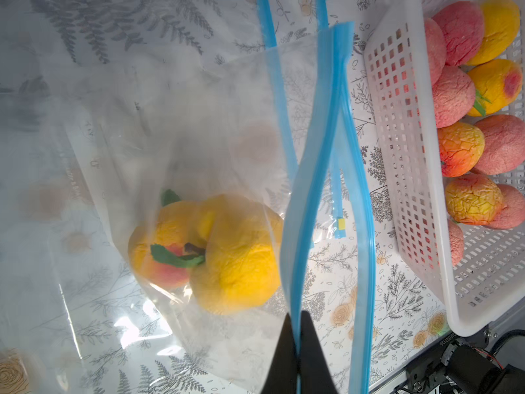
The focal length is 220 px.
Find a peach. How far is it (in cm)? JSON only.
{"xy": [473, 196], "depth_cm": 28.3}
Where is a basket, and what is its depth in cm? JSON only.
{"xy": [511, 259], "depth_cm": 29.0}
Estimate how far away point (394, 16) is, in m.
0.192
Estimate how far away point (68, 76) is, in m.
0.174
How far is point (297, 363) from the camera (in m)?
0.069
